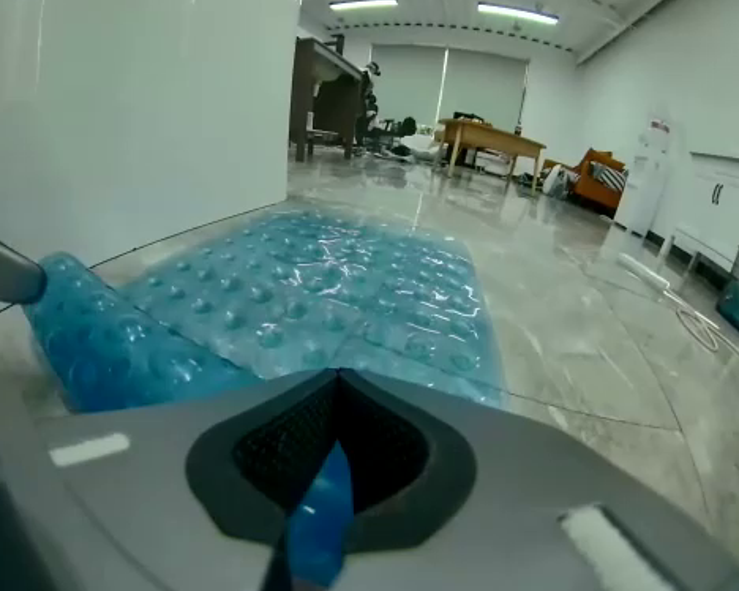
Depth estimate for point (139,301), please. approx. 18.7 centimeters
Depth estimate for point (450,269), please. approx. 36.2 centimeters
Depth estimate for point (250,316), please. approx. 21.1 centimeters
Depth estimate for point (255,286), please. approx. 24.8 centimeters
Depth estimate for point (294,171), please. approx. 96.5 centimeters
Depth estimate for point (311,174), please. approx. 93.6 centimeters
